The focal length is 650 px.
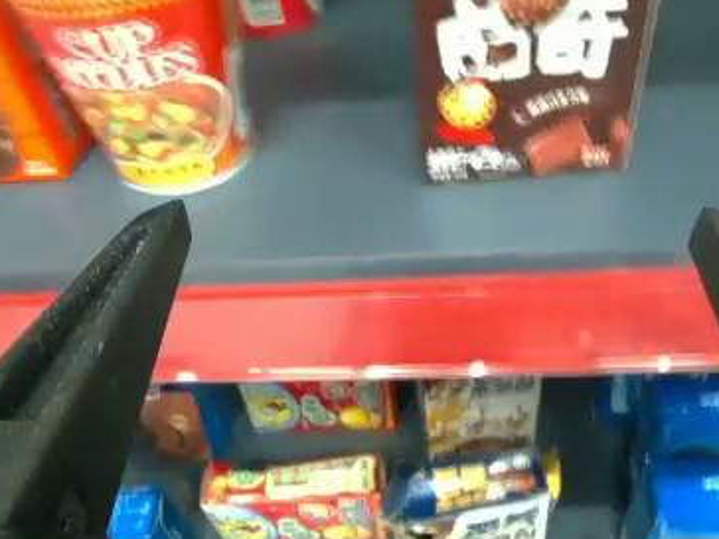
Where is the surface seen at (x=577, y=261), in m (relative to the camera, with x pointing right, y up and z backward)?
(0.085, 0.003, -0.247)

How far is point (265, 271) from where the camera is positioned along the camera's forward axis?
262mm

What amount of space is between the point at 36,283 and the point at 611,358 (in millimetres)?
235

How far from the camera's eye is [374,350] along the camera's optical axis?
0.264 m

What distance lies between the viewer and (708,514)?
457 millimetres

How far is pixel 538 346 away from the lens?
0.846ft

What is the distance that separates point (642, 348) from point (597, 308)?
2.5 centimetres

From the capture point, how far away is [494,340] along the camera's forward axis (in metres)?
0.259

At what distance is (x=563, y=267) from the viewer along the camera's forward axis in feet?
0.813

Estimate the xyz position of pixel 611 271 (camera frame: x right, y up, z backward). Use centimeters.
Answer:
(9.7, -0.1, -24.6)

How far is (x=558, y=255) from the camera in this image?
0.249 meters

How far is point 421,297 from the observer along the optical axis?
256mm

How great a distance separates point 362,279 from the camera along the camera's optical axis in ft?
0.848

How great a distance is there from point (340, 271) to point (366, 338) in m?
0.029

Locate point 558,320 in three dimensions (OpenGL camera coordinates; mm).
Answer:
(79, -20, -253)
